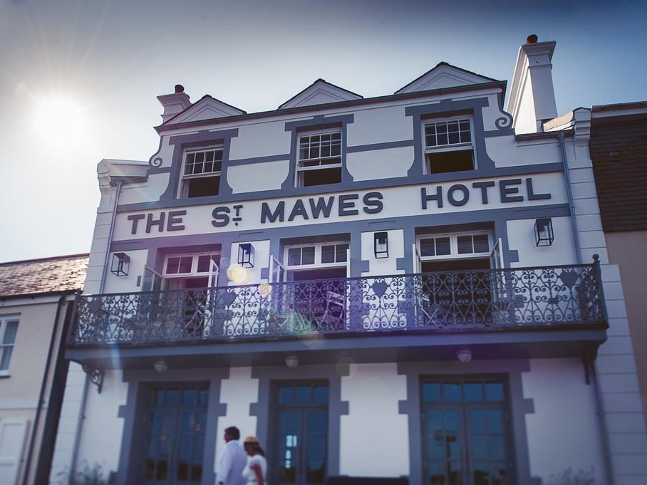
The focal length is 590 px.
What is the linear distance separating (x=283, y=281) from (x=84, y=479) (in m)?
4.83

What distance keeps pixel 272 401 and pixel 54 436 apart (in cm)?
454

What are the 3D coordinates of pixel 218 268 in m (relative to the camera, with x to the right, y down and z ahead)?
(-2.06, 0.50, 11.68)

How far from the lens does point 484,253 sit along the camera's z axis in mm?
11029

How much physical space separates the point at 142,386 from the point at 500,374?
21.1ft

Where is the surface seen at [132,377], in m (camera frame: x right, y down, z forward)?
(-3.55, 2.51, 11.05)

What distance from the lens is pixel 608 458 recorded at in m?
8.76

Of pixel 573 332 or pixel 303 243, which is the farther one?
pixel 303 243

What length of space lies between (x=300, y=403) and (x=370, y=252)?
9.93 ft

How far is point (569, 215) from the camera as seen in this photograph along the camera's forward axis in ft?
34.8

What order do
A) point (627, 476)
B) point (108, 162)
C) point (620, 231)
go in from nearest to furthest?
point (627, 476) → point (620, 231) → point (108, 162)

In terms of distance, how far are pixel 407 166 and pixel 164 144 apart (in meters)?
5.62

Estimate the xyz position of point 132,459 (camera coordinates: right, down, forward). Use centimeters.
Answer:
(-337, 382, 1050)

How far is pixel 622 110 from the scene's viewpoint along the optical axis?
1136cm

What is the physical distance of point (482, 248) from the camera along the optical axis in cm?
1112

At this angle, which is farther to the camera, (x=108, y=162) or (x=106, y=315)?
(x=108, y=162)

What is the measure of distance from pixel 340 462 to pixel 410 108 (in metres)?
7.05

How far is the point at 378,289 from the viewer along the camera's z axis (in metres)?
9.96

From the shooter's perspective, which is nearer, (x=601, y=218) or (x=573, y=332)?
(x=573, y=332)

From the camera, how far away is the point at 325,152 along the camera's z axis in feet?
41.7

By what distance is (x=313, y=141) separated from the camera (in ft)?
42.3

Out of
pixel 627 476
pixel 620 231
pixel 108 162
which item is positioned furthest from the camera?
pixel 108 162

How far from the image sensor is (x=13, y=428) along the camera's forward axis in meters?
11.5
